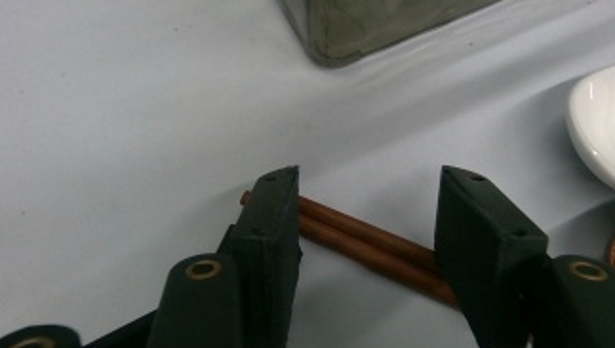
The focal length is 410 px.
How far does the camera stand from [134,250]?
0.117m

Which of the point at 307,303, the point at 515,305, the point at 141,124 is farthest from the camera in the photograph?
the point at 141,124

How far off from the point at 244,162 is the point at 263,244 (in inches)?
2.32

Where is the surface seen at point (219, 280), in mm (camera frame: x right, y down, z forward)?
(-13, 16, 65)

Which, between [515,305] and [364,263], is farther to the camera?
[364,263]

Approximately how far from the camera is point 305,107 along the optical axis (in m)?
0.131

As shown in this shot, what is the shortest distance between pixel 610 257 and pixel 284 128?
9.3 centimetres

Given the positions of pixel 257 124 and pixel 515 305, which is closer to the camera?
pixel 515 305

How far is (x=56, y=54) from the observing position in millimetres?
143

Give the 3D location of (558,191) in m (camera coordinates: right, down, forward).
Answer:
(0.075, 0.005, 0.117)

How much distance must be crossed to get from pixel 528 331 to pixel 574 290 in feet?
0.048

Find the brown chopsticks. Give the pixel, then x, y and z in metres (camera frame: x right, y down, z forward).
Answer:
(362, 240), at (0.015, 0.018, 0.114)

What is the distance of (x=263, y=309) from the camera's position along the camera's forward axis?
0.071 meters

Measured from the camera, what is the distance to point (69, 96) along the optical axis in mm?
136

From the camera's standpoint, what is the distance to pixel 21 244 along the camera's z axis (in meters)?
0.119

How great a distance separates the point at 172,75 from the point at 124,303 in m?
0.072

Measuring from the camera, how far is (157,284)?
11.4 cm

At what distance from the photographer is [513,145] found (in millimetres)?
124
